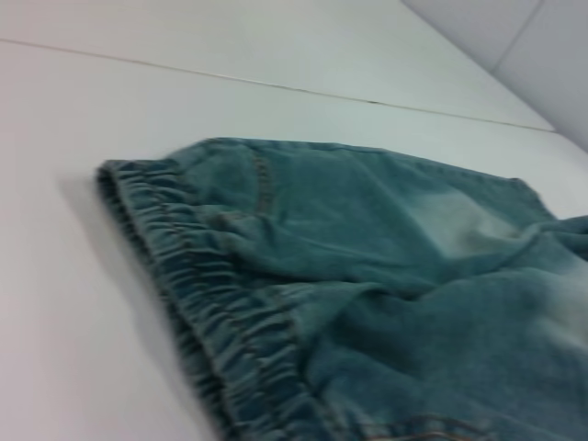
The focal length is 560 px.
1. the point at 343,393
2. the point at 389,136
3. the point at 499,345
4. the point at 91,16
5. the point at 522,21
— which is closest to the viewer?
the point at 343,393

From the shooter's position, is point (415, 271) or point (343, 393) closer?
point (343, 393)

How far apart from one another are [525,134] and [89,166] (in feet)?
2.258

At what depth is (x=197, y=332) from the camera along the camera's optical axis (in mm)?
242

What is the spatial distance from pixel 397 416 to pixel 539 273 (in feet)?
0.572

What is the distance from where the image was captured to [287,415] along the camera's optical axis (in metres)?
0.228

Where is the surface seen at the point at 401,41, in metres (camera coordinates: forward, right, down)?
(0.918, 0.186, -0.296)

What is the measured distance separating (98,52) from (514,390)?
0.366 m

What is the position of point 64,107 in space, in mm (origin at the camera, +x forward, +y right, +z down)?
(350, -138, -72)

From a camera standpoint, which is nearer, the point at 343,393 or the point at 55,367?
the point at 55,367

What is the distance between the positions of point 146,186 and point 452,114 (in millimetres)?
553

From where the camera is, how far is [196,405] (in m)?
0.232

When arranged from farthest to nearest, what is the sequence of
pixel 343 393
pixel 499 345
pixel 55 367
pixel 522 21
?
pixel 522 21 > pixel 499 345 > pixel 343 393 > pixel 55 367

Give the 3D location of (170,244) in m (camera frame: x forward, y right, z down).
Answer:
(0.255, -0.053, 0.010)

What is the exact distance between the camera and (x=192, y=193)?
0.969 ft

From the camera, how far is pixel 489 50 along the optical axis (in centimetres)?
104.4

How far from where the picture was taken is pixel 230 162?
1.115 ft

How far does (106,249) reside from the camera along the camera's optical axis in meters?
0.275

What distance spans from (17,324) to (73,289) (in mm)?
29

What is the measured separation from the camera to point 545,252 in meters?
0.439

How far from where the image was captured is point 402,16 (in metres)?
1.080

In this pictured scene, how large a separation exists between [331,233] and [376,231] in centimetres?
5.0

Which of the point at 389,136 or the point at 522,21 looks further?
the point at 522,21
